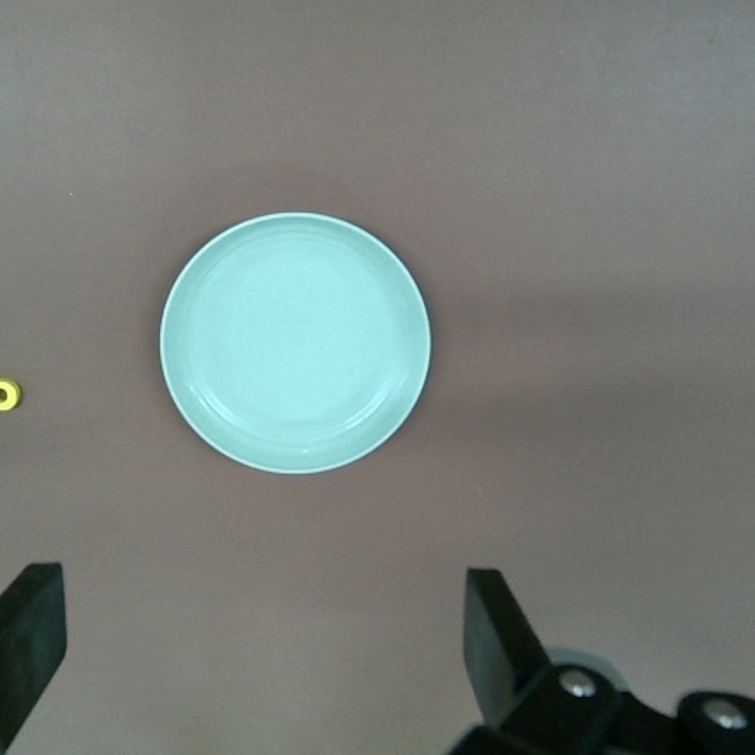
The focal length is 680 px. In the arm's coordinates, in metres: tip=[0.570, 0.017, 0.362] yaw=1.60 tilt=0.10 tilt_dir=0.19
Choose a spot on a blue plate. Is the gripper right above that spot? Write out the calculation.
Blue plate: at (294, 342)
Spot straight below the gripper: (289, 314)
Error right in the picture ≈ 0.004 m
Error up in the picture ≈ -0.022 m
Picture right, in the arm's axes = (cos(yaw), sin(yaw)) = (cos(1.60), sin(1.60)) = (-0.029, 1.000)
Picture up, in the arm's axes = (-sin(yaw), cos(yaw)) = (-1.000, -0.029)
Move = error right × picture right + error up × picture up = 0.004 × (-0.029, 1.000) + (-0.022) × (-1.000, -0.029) = (0.022, 0.005) m
New position = tip + move = (0.570, 0.017) + (0.022, 0.005) = (0.592, 0.022) m
Distance to move = √(0.022² + 0.005²) = 0.023 m
Lined up (within 0.02 m)? 0.023 ≥ 0.02, so no
